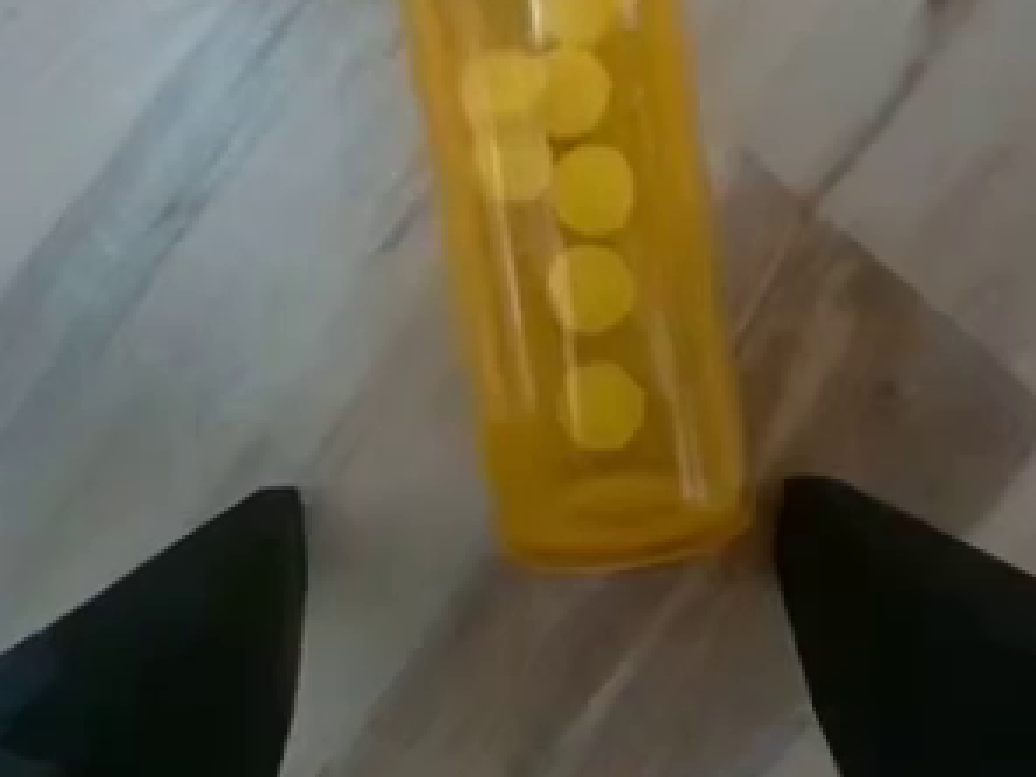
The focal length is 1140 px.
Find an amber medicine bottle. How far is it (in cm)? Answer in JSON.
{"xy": [568, 187], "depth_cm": 9.6}
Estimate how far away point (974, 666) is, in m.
0.073
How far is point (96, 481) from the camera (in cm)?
11.2
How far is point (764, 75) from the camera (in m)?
0.108
